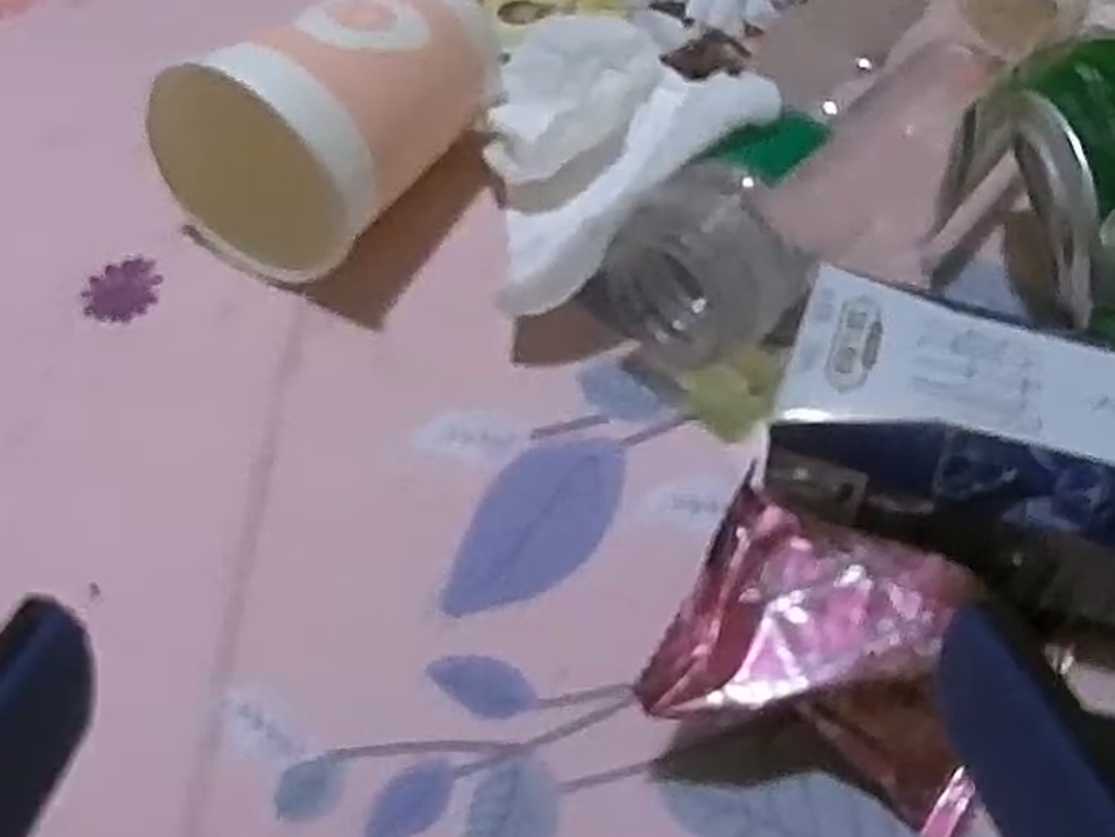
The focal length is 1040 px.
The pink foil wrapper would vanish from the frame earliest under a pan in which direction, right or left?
left
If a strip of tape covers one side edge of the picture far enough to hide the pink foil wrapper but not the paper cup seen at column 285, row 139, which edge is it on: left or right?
right
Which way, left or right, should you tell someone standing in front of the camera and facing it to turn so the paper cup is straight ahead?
right
